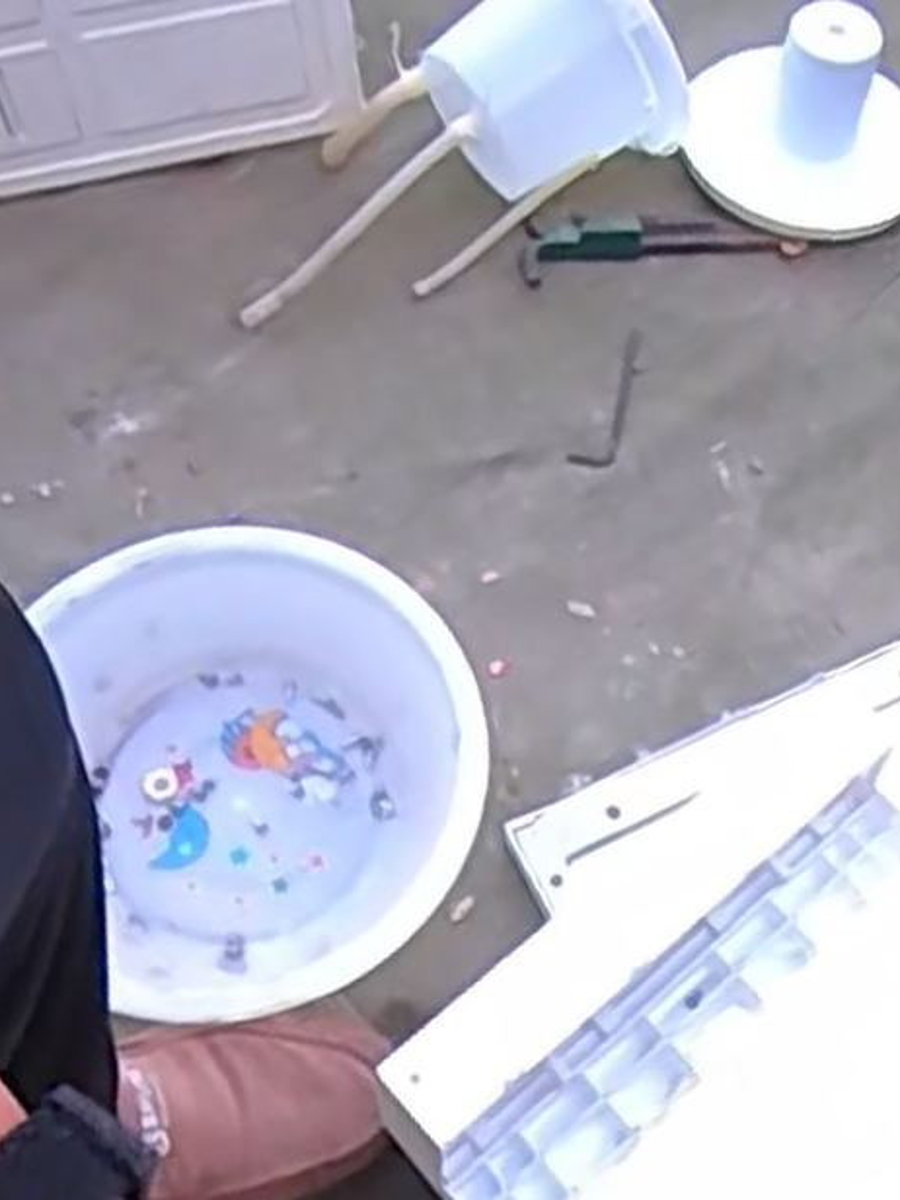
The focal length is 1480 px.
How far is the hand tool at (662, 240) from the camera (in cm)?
101.1
